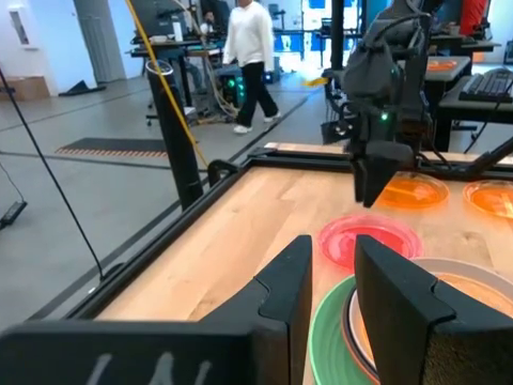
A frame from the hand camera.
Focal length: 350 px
Find the left/right offset of the green plate at x=339, y=369 relative to the tips of the gripper. In centimetres, please.
2.4 cm to the right to line up with the green plate at x=339, y=369.
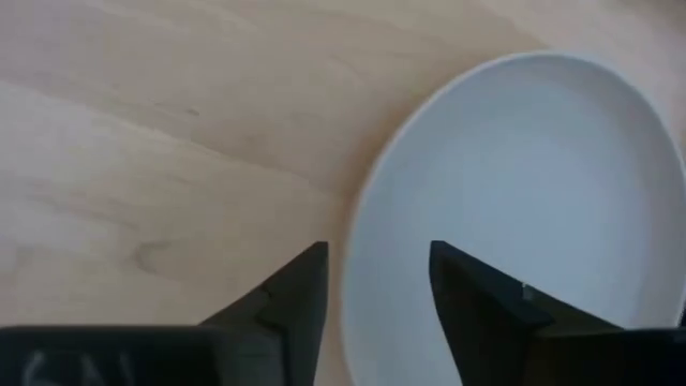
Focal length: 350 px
Find the left/right offset of the whitish plate at x=527, y=173 relative to the tips of the gripper. In centimetres, please.
7.6 cm to the right to line up with the whitish plate at x=527, y=173.
